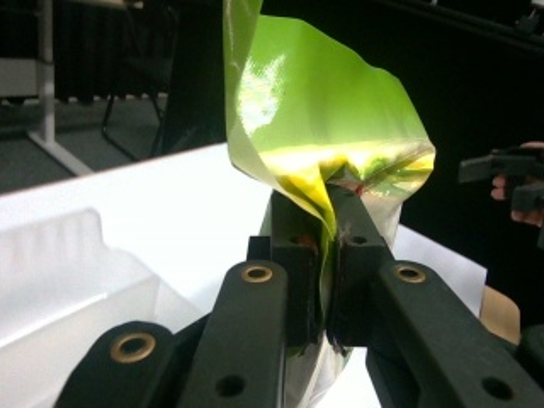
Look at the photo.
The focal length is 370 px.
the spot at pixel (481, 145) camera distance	1.016 m.
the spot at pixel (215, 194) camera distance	0.537 m.
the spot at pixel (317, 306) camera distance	0.084 m.
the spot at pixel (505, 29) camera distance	0.928 m.
